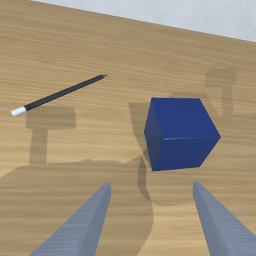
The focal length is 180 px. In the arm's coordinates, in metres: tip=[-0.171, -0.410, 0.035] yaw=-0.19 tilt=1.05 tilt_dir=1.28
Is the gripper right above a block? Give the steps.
Block: at (178, 133)
Spot straight below the gripper: (140, 216)
Gap right in the image: about 0.025 m
Gap up in the image: about 0.055 m
Image right, in the arm's axes = (cos(yaw), sin(yaw)) = (cos(-0.19), sin(-0.19)) = (0.982, -0.189)
Image up, in the arm's axes = (-sin(yaw), cos(yaw)) = (0.189, 0.982)
Move = gap right * image right + gap up * image up = 0.025 * (0.982, -0.189) + 0.055 * (0.189, 0.982) = (0.035, 0.049) m
New position = tip + move = (-0.171, -0.410) + (0.035, 0.049) = (-0.136, -0.361) m
Length of the move = sqrt(0.035^2 + 0.049^2) = 0.060 m
Lined up (within 0.02 m)? 0.060 >= 0.02, so no
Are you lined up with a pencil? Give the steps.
Pencil: at (56, 95)
Spot straight below the gripper: (140, 216)
Gap right in the image: about -0.121 m
Gap up in the image: about 0.146 m
Image right, in the arm's axes = (cos(yaw), sin(yaw)) = (cos(-0.19), sin(-0.19)) = (0.982, -0.189)
Image up, in the arm's axes = (-sin(yaw), cos(yaw)) = (0.189, 0.982)
Move = gap right * image right + gap up * image up = -0.121 * (0.982, -0.189) + 0.146 * (0.189, 0.982) = (-0.091, 0.166) m
New position = tip + move = (-0.171, -0.410) + (-0.091, 0.166) = (-0.262, -0.244) m
Length of the move = sqrt((-0.091)^2 + 0.166^2) = 0.189 m
Lined up (within 0.02 m)? 0.189 >= 0.02, so no
